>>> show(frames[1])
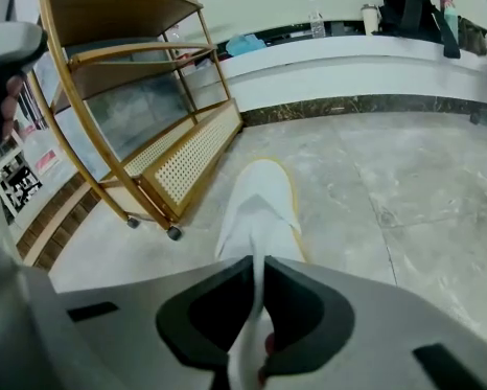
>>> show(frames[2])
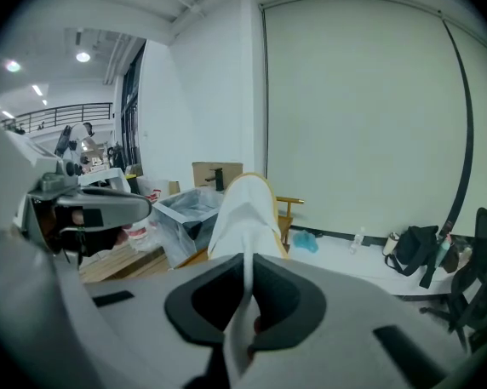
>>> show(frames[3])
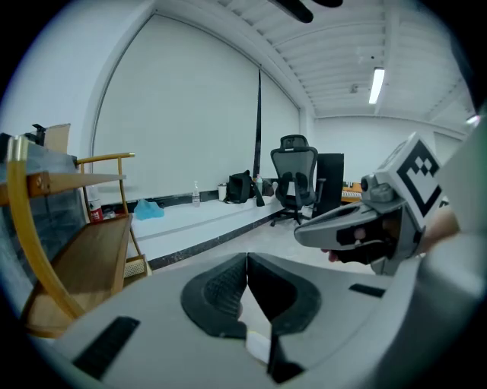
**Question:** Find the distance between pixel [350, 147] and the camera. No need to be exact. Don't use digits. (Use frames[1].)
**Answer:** Eighteen inches

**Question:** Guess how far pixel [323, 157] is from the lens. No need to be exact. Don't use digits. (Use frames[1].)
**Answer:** Nineteen inches

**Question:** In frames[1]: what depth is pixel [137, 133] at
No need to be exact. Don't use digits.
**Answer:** Twenty-two inches

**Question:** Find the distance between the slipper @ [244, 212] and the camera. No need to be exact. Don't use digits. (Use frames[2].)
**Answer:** Six inches

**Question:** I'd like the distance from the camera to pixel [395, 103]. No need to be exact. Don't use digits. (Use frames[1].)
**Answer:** Twenty inches

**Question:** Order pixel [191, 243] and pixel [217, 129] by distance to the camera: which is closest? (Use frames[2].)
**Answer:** Pixel [191, 243]

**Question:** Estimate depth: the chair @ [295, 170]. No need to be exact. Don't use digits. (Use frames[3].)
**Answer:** Forty-eight inches

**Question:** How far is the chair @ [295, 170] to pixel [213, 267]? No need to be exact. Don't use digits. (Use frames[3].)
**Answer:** Fifty-two inches

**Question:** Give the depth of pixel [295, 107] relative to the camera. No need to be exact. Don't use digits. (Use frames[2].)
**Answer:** Thirty inches

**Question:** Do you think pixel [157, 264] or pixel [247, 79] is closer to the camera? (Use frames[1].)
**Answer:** Pixel [157, 264]

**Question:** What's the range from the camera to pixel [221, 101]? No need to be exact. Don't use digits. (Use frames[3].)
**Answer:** Forty-one inches

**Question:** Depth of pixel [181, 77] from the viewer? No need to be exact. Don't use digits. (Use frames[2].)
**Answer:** Forty inches

